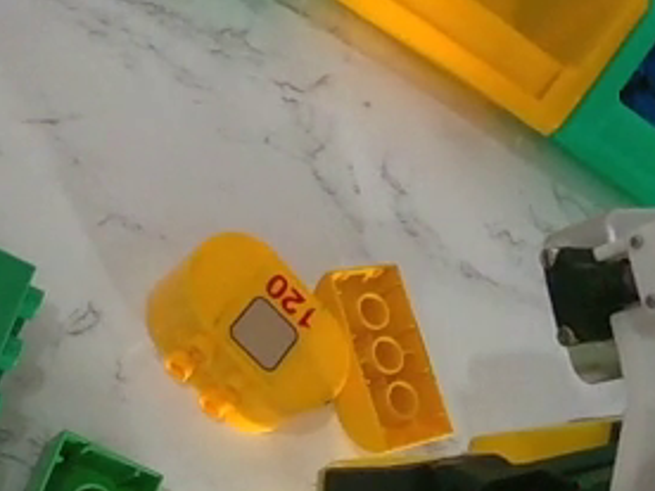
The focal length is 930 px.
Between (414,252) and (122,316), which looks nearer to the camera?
(122,316)

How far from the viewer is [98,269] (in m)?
0.30

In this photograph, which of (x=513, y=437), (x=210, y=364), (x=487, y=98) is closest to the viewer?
(x=210, y=364)

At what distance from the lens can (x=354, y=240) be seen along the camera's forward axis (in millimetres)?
363

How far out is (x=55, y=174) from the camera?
303 millimetres

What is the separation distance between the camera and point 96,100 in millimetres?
323

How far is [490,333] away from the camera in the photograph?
384 mm

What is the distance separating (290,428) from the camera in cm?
31.4

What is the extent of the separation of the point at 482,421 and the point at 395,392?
5.6cm

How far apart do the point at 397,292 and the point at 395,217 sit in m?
0.05

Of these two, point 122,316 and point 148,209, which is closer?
point 122,316

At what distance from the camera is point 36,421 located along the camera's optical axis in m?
0.27

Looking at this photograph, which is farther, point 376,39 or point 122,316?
point 376,39

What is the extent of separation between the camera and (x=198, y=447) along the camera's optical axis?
0.959 feet

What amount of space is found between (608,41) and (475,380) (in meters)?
0.16

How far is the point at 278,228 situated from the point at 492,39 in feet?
0.42

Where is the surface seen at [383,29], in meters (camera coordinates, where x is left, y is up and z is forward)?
(-0.023, 0.091, 0.392)

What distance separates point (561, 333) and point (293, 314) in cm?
8.9

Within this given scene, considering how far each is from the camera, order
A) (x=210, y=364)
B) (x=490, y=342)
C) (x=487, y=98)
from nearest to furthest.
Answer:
(x=210, y=364), (x=490, y=342), (x=487, y=98)

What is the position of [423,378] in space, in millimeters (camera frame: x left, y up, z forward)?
(-33, -46, 327)

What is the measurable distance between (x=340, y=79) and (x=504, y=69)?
0.07 meters

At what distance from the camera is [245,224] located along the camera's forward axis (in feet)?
1.11

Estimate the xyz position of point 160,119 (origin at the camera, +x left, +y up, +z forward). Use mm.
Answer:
(61, 46, 335)
